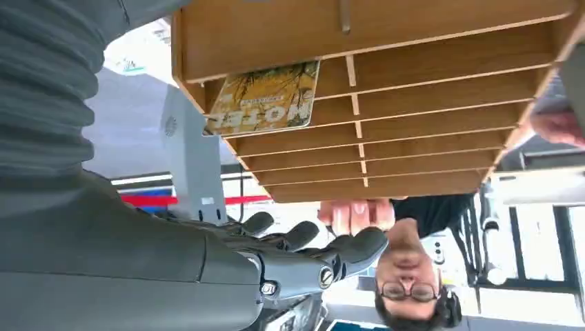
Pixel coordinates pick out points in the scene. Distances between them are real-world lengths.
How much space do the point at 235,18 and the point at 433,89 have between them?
0.12 m

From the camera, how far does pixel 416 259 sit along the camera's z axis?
75.7 centimetres

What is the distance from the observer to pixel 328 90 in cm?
16.6

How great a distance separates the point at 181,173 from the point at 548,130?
1239 millimetres

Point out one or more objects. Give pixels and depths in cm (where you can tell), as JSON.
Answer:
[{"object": "rack", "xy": [414, 90]}, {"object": "yellow hotel card", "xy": [265, 100], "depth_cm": 14.1}]

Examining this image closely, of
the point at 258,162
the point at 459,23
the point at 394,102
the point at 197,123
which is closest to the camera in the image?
the point at 459,23

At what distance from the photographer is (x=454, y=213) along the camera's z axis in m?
0.88

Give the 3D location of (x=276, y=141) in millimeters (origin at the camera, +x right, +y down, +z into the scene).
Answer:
(-12, -20, 223)

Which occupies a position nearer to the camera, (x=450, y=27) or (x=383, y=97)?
(x=450, y=27)

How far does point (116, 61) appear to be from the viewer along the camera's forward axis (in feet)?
0.71

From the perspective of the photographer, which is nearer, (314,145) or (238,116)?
(238,116)

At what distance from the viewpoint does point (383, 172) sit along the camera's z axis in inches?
9.35

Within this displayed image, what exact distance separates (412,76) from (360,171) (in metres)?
0.10

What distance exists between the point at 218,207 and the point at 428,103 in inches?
51.43

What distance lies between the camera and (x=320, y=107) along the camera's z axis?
0.19 m

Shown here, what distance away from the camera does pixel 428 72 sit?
6.04 inches

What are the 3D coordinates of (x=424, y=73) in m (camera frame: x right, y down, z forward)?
(0.068, -0.049, 0.154)

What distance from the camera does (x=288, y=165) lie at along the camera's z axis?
0.796 feet
